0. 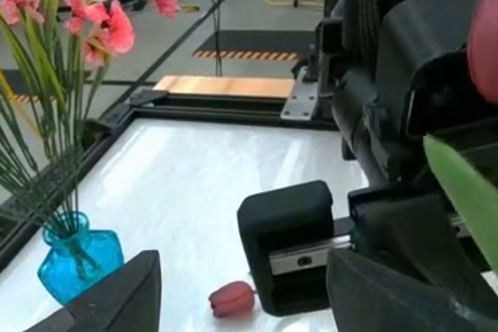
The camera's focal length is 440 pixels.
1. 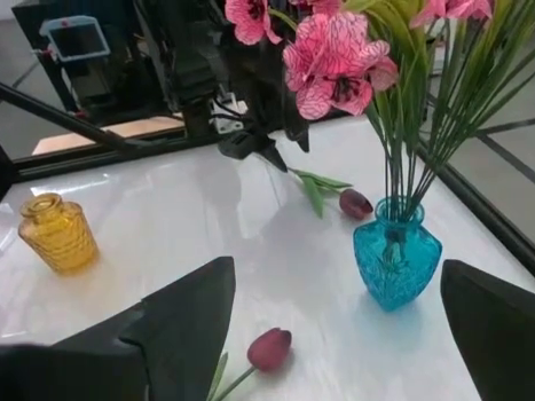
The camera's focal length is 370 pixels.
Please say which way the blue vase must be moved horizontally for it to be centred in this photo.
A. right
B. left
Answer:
B
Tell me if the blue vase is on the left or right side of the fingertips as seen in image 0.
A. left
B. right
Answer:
A
